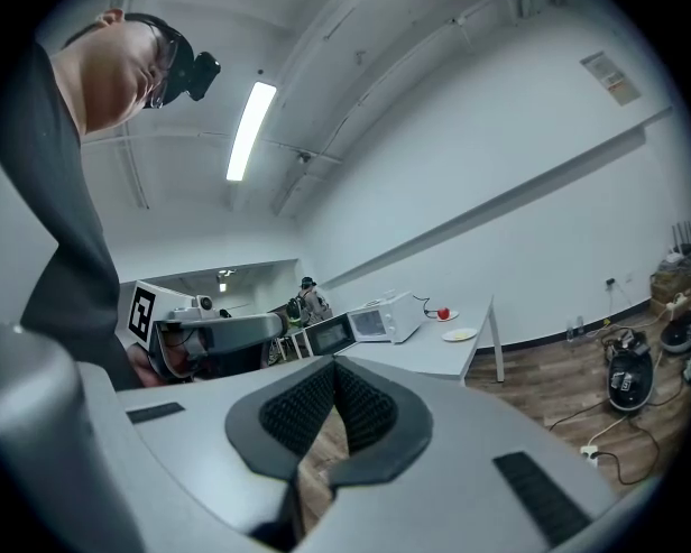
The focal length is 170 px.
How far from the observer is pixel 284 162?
2237 millimetres

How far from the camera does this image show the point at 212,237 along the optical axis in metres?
2.404

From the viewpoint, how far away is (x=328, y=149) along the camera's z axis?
210.4cm

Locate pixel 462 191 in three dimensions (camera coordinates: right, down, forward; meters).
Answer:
(1.117, -0.802, 1.334)

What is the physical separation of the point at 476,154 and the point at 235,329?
80.02 inches

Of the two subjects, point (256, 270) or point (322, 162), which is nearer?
point (322, 162)

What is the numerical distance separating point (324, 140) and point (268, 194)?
146.7 centimetres

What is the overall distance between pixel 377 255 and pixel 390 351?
59.63 inches

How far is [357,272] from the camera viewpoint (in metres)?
2.734

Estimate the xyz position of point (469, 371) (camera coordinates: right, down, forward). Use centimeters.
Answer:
(127.7, 97.7, 139.9)

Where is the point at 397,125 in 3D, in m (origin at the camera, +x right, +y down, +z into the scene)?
(0.644, -1.817, 1.593)

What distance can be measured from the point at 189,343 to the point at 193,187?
10.838 feet

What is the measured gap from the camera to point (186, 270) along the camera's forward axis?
6.757 feet

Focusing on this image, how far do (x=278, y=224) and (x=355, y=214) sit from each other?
5.876 ft

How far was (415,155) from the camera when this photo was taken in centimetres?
156.3

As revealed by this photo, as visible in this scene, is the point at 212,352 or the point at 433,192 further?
the point at 433,192

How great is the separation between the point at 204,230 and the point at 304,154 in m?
2.093

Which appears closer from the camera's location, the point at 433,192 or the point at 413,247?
the point at 433,192

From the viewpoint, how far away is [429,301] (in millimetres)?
1949

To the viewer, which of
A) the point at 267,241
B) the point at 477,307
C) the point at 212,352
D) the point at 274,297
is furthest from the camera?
the point at 274,297

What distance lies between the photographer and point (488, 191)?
1.166m

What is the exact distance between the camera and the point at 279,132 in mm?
1718

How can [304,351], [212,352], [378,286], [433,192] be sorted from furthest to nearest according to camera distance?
[304,351]
[378,286]
[433,192]
[212,352]
